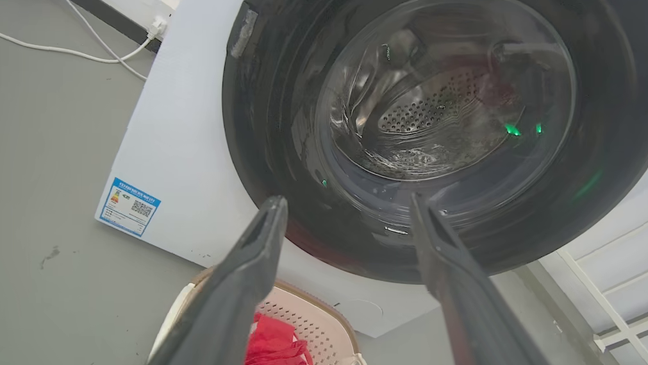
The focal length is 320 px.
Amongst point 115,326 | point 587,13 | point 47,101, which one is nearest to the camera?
point 587,13

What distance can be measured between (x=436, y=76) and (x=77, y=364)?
626 millimetres

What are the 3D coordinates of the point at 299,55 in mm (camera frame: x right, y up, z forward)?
(-25, 134, 337)

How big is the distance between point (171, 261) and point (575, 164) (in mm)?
684

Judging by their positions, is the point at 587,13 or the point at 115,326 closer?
the point at 587,13

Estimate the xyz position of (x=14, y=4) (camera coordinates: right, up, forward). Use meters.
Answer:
(-0.793, 0.455, 0.830)

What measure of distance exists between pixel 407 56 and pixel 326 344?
0.505 meters

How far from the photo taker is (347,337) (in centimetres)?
55.1

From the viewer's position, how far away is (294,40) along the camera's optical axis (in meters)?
0.324

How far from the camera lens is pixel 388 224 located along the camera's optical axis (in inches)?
18.78

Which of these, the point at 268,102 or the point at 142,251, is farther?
the point at 142,251

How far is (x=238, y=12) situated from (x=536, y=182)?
0.415 meters

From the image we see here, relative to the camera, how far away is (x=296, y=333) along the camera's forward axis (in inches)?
23.44

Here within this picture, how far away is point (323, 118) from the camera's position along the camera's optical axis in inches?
16.35

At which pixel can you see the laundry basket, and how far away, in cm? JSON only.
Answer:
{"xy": [324, 349], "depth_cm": 58.0}

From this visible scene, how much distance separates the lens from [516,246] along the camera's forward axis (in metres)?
0.436

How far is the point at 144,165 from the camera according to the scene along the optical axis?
0.479 meters

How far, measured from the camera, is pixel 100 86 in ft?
2.704
